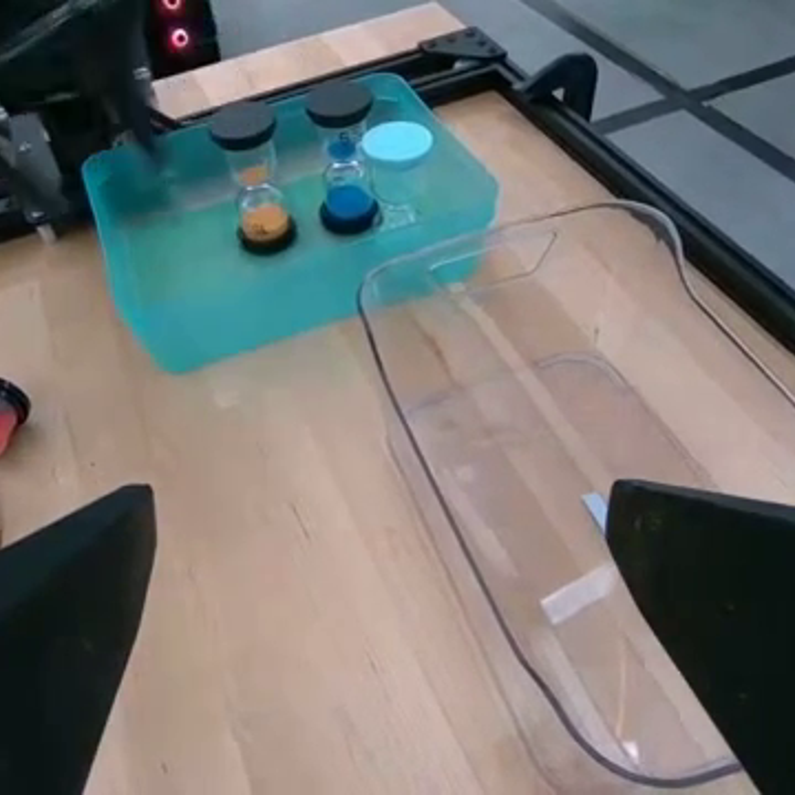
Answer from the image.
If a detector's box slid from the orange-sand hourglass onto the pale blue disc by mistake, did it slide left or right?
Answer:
Right
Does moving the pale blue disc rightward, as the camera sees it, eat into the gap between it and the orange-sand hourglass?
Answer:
No
